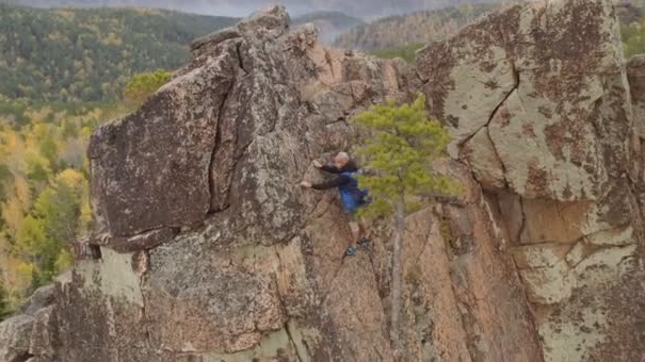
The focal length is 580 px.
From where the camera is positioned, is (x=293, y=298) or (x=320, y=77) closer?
(x=293, y=298)

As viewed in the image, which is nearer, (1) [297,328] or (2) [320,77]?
(1) [297,328]

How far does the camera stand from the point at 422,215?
16.3 m

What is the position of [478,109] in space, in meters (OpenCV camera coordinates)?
(4.69, -2.17, 17.39)

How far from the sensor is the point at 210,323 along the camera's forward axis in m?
13.2

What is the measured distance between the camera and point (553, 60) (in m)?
16.1

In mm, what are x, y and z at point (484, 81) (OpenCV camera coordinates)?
(4802, -2954, 17114)

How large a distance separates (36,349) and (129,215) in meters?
6.39

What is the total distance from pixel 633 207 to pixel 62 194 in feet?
169

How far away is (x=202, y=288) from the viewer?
13.3 meters

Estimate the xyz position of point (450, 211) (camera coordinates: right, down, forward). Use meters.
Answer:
(3.74, 0.89, 16.88)

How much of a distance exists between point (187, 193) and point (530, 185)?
10.0 m

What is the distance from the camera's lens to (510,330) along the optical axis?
1738 centimetres

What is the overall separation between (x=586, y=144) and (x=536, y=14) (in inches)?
154

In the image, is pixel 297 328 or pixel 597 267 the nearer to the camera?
pixel 297 328

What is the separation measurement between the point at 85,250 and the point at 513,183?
12.3 metres

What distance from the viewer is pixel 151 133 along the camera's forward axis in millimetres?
13949

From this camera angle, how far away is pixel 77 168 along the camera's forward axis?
69.8 m

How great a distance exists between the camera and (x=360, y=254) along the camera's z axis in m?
14.6

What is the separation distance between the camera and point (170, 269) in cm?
1378

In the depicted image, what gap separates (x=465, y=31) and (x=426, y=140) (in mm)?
5517
